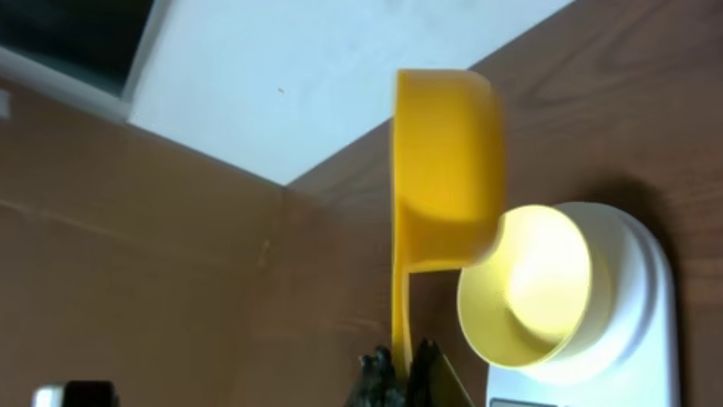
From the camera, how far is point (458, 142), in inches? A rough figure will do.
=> 4 inches
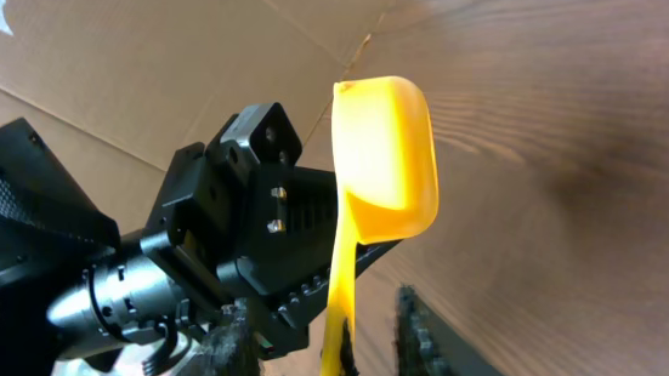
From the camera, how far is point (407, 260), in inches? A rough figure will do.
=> 18 inches
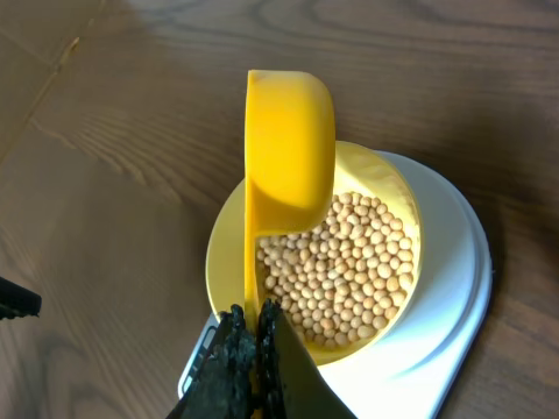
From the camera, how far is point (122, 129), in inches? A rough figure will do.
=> 20 inches
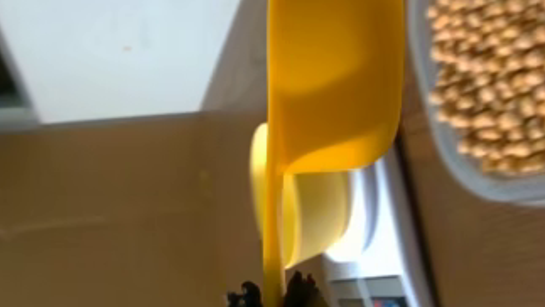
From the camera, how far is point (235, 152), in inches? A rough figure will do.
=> 37 inches
